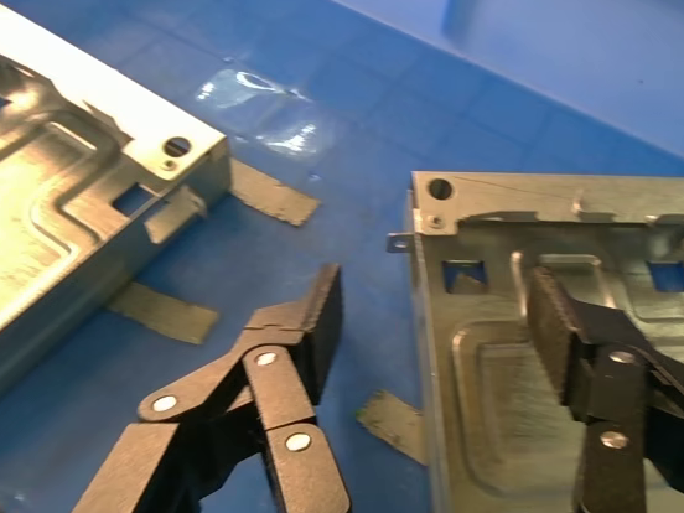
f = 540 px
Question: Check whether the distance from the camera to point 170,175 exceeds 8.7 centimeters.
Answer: yes

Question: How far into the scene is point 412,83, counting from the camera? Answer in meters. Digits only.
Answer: 0.265

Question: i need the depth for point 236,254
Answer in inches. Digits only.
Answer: 8.3

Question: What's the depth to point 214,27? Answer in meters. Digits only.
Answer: 0.281

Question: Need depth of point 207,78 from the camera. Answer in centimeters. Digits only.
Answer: 26.2

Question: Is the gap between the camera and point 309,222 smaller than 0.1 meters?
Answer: no

